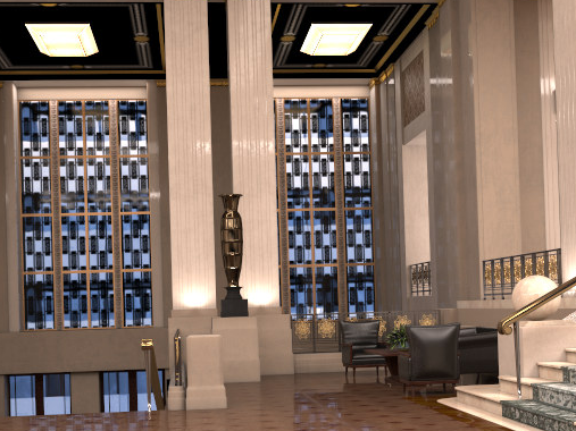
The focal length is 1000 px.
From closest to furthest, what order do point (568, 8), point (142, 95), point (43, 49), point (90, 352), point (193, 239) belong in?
1. point (568, 8)
2. point (193, 239)
3. point (43, 49)
4. point (90, 352)
5. point (142, 95)

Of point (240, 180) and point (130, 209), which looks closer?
point (240, 180)

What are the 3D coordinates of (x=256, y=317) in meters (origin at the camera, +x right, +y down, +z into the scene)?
(-0.47, 1.49, 14.62)

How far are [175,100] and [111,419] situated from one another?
7.46 m

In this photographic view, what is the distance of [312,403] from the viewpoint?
1106 centimetres

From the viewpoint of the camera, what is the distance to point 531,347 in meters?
10.0

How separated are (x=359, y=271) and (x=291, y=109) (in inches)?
165

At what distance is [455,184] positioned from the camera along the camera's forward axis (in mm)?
16809

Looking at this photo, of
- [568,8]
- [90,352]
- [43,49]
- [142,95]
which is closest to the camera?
[568,8]

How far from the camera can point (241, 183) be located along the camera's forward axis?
16380 millimetres

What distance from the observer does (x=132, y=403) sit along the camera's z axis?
22545 millimetres

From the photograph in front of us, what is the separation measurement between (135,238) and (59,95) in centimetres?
375

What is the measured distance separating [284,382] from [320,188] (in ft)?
33.9

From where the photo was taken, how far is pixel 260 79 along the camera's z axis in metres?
16.6

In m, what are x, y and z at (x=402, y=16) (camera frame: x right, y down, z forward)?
(2.17, -3.75, 19.24)

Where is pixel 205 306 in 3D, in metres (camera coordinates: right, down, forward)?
(-1.34, 1.48, 16.14)

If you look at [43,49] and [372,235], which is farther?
[372,235]

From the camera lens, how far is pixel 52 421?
10.0m

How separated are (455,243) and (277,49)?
6735 millimetres

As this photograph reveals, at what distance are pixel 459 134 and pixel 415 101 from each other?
395 centimetres

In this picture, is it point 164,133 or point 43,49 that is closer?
point 43,49

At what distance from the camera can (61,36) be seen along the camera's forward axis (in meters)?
19.2

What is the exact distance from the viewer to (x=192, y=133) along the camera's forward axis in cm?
1639
